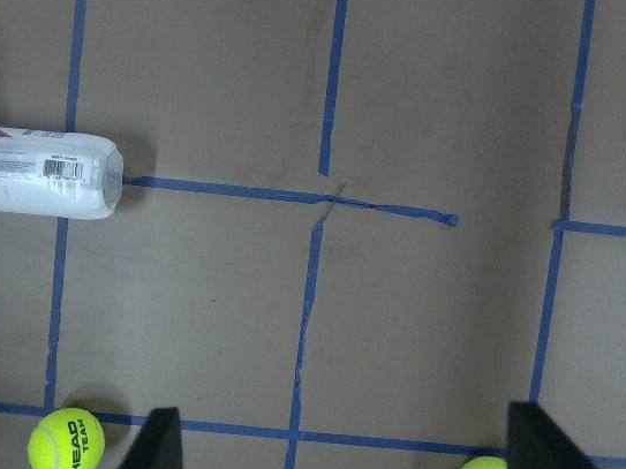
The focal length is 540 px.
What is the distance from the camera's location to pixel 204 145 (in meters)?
0.508

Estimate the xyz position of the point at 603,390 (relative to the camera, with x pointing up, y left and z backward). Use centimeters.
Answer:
(-15.8, -29.5, -55.3)

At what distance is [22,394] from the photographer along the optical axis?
1.726 ft

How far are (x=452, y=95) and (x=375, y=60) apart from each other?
8.1cm

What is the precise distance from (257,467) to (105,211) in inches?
11.67

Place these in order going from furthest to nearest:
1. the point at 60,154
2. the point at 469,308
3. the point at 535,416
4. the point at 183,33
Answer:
the point at 469,308, the point at 183,33, the point at 60,154, the point at 535,416

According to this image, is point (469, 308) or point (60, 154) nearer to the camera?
point (60, 154)

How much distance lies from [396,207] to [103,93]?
300mm

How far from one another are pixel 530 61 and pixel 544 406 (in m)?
0.343

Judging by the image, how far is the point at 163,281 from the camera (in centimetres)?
52.0

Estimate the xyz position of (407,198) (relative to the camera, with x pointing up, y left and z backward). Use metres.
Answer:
(0.035, -0.092, -0.522)

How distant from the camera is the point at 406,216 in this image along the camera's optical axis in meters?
0.524

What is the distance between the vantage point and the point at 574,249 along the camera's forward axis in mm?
535

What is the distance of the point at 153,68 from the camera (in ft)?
1.633

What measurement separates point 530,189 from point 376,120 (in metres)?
0.166

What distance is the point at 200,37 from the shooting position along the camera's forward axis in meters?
0.496

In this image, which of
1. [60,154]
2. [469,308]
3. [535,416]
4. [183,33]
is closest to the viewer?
[535,416]

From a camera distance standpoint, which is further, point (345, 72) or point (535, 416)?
point (345, 72)

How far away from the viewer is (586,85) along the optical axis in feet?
1.696

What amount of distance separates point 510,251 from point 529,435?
1.394 ft

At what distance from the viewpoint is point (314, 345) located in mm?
534

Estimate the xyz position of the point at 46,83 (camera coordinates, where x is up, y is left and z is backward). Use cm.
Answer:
(14.2, 25.1, -49.5)

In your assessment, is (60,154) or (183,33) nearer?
(60,154)
